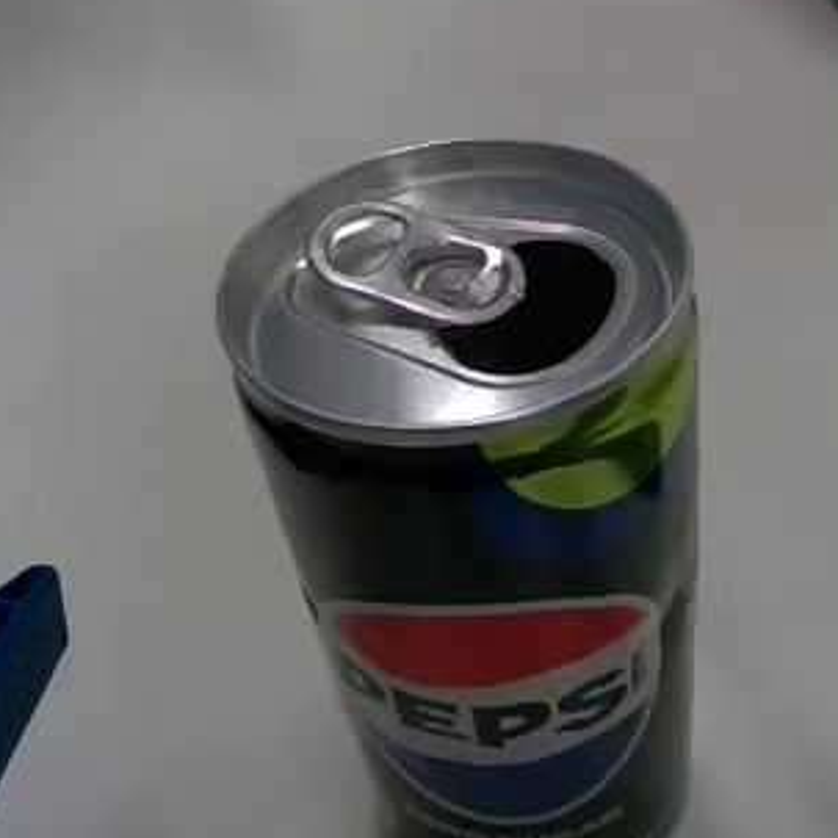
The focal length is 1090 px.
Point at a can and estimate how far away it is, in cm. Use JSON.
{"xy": [479, 441], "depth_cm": 10.0}
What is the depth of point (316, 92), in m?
0.38
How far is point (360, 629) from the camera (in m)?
0.12
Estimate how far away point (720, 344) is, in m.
0.26
